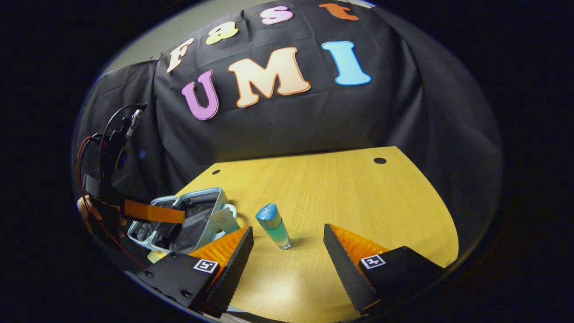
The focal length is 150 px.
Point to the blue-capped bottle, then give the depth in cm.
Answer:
(273,226), 22.4 cm

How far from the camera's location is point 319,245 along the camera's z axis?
0.27m

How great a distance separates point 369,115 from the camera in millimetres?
584

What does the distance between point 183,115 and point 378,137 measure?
47.75 inches

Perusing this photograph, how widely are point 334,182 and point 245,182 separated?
14.91 inches

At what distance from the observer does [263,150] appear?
2.627ft

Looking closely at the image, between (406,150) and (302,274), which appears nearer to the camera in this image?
(302,274)

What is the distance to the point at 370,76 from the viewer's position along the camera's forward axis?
48.7 centimetres

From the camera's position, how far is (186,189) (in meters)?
0.70

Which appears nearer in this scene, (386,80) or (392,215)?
(392,215)

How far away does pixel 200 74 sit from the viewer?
2.028 ft

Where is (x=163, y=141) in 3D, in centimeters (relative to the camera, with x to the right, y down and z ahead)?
(-104.8, -20.8, 88.8)

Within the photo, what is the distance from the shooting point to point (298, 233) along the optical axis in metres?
0.32

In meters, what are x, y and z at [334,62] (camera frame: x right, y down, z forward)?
(0.221, -0.526, 0.499)

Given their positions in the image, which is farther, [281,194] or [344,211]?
[281,194]

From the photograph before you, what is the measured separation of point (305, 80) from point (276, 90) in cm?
14.8

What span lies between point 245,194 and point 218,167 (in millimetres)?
469

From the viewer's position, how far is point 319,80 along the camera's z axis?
55.9cm
